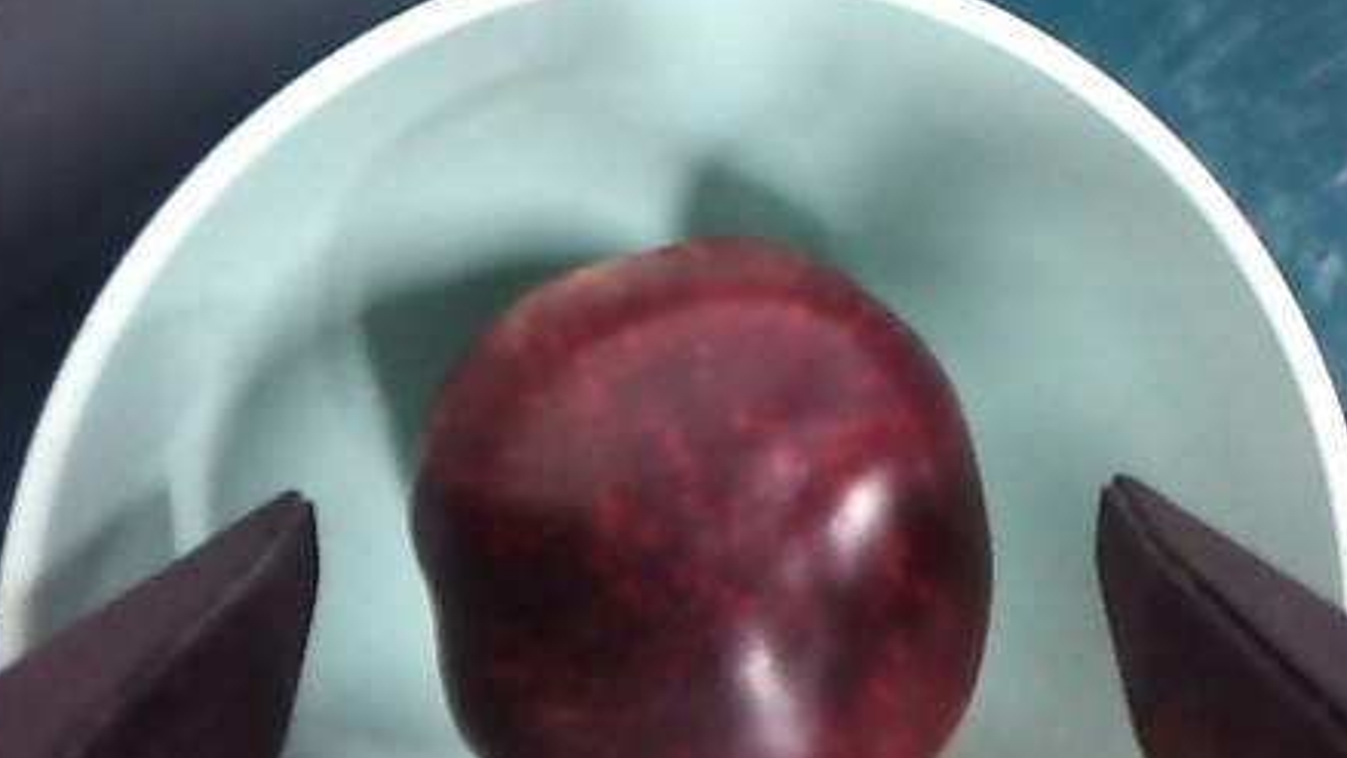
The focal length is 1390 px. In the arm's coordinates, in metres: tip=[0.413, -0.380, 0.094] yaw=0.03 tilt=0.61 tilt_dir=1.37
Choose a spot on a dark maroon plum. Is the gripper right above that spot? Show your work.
Dark maroon plum: at (707, 547)
Spot straight below the gripper: (724, 524)
Error right in the image ≈ -0.003 m
Error up in the image ≈ -0.002 m
Image right, in the arm's axes = (cos(yaw), sin(yaw)) = (cos(0.03), sin(0.03)) = (1.000, 0.030)
Image up, in the arm's axes = (-sin(yaw), cos(yaw)) = (-0.030, 1.000)
Move = error right × image right + error up × image up = -0.003 × (1.000, 0.030) + (-0.002) × (-0.030, 1.000) = (-0.003, -0.002) m
Target = tip + move = (0.413, -0.380) + (-0.003, -0.002) = (0.410, -0.382) m
Length of the move = √((-0.003)² + (-0.002)²) = 0.004 m
Lined up (within 0.02 m)? 0.004 < 0.02, so yes
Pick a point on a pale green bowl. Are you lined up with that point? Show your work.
Pale green bowl: at (1152, 253)
Spot straight below the gripper: (724, 524)
Error right in the image ≈ 0.050 m
Error up in the image ≈ 0.029 m
Image right, in the arm's axes = (cos(yaw), sin(yaw)) = (cos(0.03), sin(0.03)) = (1.000, 0.030)
Image up, in the arm's axes = (-sin(yaw), cos(yaw)) = (-0.030, 1.000)
Move = error right × image right + error up × image up = 0.050 × (1.000, 0.030) + 0.029 × (-0.030, 1.000) = (0.049, 0.031) m
Target = tip + move = (0.413, -0.380) + (0.049, 0.031) = (0.462, -0.349) m
Length of the move = √(0.049² + 0.031²) = 0.058 m
Lined up (within 0.02 m)? 0.058 ≥ 0.02, so no
